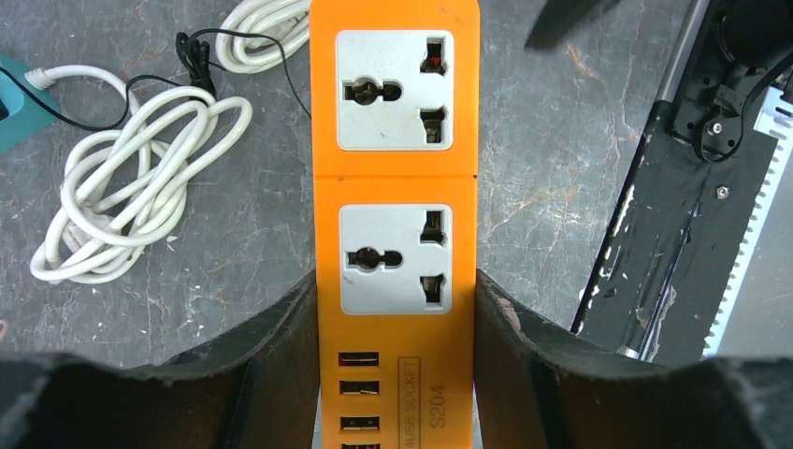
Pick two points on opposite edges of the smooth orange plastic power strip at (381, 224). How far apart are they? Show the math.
Physical span ≈ 4.8 cm
Endpoints: (314, 224), (477, 224)
Span in pixels = 477 - 314 = 163 px
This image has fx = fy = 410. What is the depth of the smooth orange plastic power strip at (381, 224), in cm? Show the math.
Distance from the camera = focal length · physical span / span in pixels = 410 · 4.8 / 163 = 12.1 cm
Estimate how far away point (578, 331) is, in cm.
34.2
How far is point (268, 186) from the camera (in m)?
0.316
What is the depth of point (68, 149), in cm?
30.2
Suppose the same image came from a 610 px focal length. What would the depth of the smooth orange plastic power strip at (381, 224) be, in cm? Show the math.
Distance from the camera = focal length · physical span / span in pixels = 610 · 4.8 / 163 = 18.0 cm
